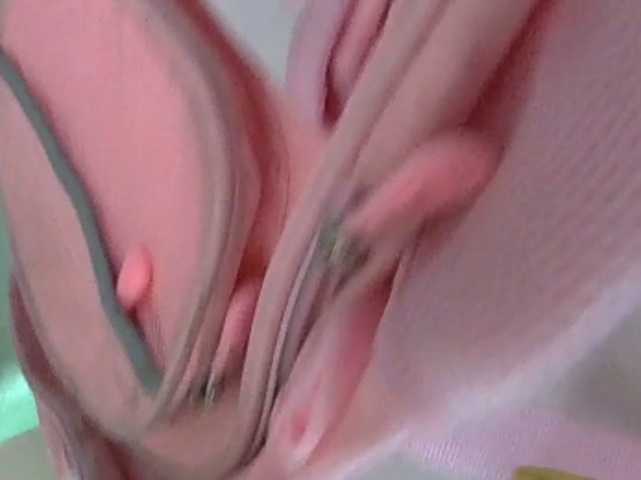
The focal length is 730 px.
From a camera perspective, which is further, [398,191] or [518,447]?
[518,447]

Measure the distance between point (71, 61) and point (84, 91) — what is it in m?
0.016

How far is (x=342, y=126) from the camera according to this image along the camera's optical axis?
161 millimetres

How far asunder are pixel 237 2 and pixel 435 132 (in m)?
0.081

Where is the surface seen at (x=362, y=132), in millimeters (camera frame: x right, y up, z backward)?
(9, 23, -156)

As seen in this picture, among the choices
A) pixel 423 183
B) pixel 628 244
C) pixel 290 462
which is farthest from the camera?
pixel 290 462

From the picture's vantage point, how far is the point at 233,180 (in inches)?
8.45

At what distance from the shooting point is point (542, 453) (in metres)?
0.239

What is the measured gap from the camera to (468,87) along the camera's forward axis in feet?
0.456

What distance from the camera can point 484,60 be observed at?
135 mm

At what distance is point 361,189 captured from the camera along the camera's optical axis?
0.158 m

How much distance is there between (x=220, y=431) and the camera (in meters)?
0.235

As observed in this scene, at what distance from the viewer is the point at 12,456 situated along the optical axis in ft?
2.724

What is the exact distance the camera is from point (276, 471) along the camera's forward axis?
189 millimetres

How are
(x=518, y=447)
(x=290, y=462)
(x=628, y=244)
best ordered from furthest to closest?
(x=518, y=447), (x=290, y=462), (x=628, y=244)

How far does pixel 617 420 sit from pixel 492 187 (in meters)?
0.109

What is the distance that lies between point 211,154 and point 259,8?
0.048 meters

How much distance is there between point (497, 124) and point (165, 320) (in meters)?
0.161

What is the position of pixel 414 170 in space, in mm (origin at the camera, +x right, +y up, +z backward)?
(18, 14, -146)

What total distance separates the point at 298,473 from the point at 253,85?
0.109 m

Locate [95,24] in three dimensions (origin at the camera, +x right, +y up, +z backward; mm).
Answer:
(-82, 79, -258)

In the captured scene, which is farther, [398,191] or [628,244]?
[398,191]
